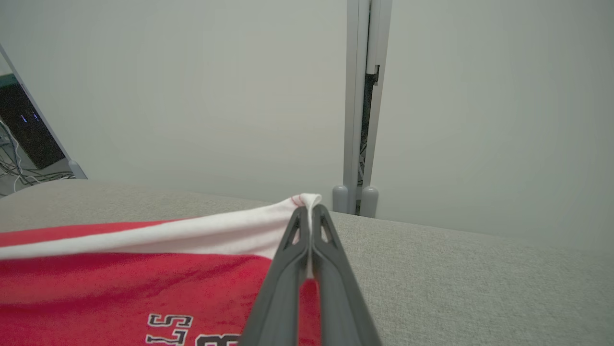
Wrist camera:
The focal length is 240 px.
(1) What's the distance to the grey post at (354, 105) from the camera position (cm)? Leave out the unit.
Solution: 47.2
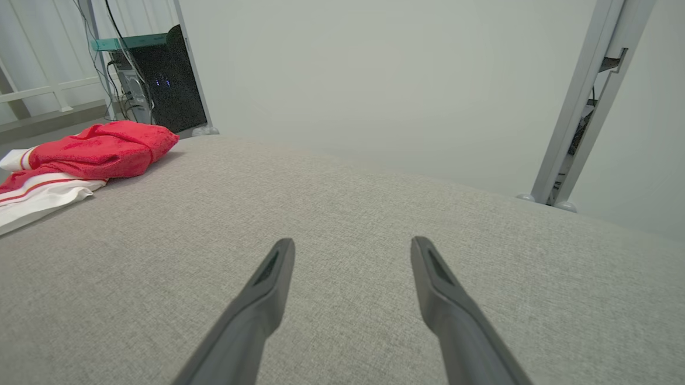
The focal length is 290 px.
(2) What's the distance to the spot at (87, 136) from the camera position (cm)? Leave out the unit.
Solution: 37.0
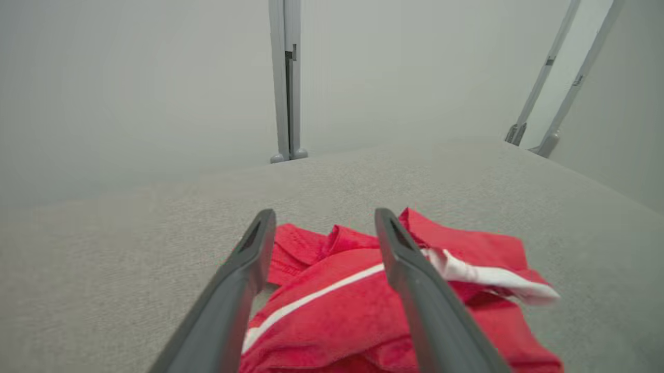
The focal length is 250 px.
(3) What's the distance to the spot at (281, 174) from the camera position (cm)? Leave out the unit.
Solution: 37.9
